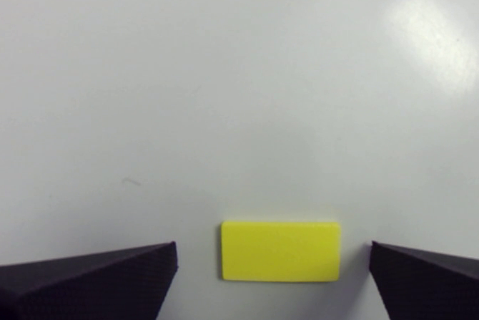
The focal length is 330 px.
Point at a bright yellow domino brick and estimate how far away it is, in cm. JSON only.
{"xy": [274, 252], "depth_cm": 11.3}
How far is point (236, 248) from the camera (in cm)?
11.3
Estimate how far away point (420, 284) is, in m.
0.076
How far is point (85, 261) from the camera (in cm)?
6.7
